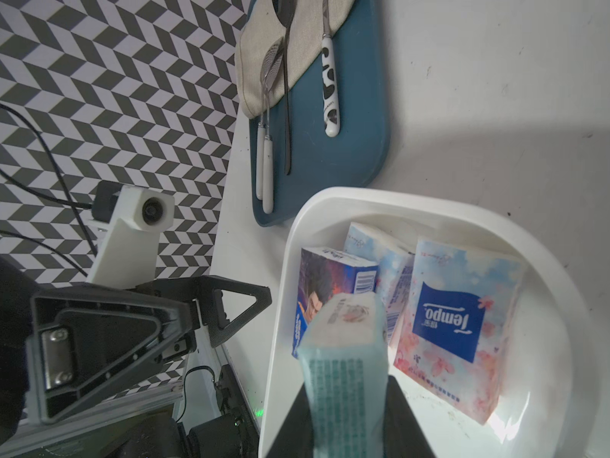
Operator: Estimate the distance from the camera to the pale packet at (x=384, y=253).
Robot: Roughly 14.6 cm
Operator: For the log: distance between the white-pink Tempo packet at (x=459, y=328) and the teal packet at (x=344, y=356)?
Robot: Roughly 7.4 cm
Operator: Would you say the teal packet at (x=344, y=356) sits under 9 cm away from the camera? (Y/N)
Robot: Y
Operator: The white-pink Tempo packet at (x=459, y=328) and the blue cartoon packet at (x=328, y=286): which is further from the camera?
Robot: The blue cartoon packet
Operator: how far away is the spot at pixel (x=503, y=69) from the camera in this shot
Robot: Roughly 13.3 cm
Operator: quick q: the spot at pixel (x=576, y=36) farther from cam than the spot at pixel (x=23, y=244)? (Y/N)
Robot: N
